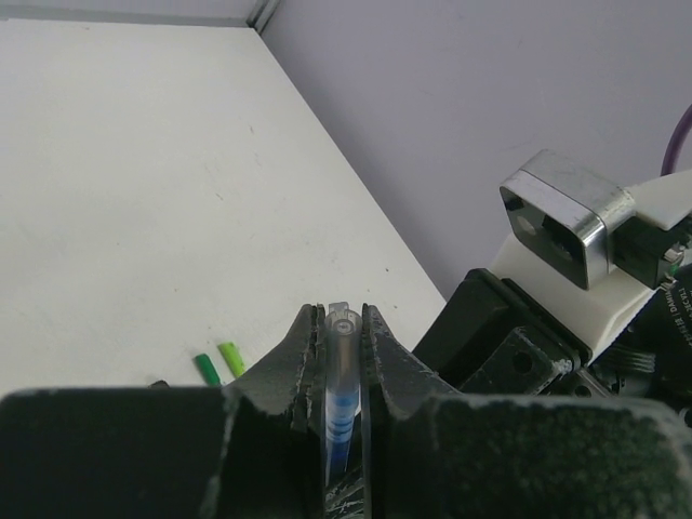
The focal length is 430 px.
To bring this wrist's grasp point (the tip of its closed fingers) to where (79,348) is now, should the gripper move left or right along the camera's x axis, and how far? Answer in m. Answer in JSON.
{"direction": "left", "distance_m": 0.246}

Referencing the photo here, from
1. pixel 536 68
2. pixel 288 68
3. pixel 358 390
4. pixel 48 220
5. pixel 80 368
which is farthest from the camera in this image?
pixel 288 68

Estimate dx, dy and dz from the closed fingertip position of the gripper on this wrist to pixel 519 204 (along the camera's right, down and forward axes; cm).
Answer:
(6.5, -4.0, 1.1)

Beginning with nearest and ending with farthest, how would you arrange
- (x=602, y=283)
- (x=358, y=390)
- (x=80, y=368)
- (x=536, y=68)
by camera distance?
(x=358, y=390) → (x=602, y=283) → (x=80, y=368) → (x=536, y=68)

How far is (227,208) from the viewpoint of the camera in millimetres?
559

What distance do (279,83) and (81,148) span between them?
0.381 metres

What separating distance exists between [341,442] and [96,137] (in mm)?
487

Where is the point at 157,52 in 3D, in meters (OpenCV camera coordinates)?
(-0.271, -0.303, 0.602)

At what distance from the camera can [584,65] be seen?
0.561 meters

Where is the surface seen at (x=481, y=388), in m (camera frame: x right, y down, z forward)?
(0.053, 0.049, 0.167)

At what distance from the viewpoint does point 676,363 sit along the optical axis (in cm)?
18.9

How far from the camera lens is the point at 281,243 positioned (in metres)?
0.591

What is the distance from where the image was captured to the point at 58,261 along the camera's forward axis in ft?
1.335

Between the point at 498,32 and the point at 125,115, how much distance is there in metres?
0.521

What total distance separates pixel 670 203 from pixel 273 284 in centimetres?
46.4

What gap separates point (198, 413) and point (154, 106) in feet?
2.026

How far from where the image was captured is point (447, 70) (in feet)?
2.171

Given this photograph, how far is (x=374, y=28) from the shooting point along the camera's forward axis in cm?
69.9

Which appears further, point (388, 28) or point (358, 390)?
point (388, 28)

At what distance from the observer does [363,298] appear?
64.3 centimetres

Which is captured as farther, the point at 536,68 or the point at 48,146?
the point at 536,68

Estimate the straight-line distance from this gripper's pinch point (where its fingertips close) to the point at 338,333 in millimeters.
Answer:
26

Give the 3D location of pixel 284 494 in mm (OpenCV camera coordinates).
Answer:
(-9, 34, 62)

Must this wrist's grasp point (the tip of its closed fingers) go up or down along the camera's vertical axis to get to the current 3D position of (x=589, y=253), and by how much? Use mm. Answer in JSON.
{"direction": "up", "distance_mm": 22}

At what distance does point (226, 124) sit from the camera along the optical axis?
24.57 inches

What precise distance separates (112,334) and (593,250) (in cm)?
41.5

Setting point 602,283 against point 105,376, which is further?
point 105,376
